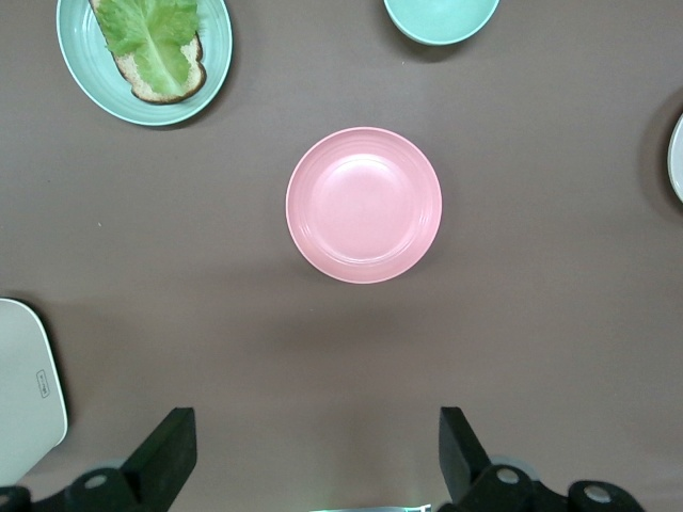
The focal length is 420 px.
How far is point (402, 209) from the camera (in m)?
0.543
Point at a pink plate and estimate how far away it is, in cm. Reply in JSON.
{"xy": [364, 192], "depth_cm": 53.9}
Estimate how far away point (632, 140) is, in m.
0.533
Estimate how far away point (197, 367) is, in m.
0.590
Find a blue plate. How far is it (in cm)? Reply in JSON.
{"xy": [432, 21], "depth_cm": 48.9}
